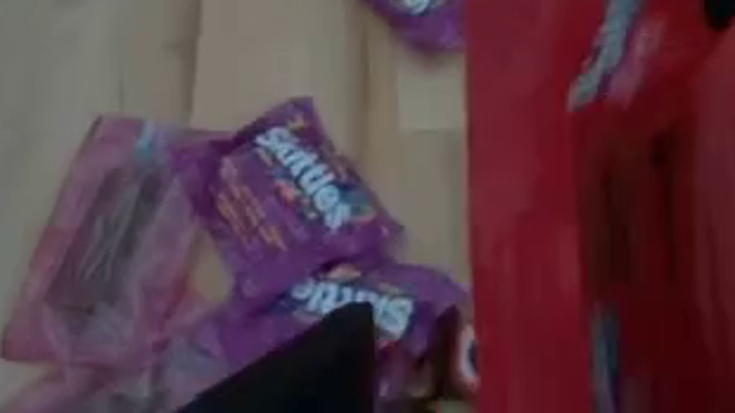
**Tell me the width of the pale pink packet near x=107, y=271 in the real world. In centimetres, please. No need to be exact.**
6

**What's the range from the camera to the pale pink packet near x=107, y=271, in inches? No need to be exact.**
12

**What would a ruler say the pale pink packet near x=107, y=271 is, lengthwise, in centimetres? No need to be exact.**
11

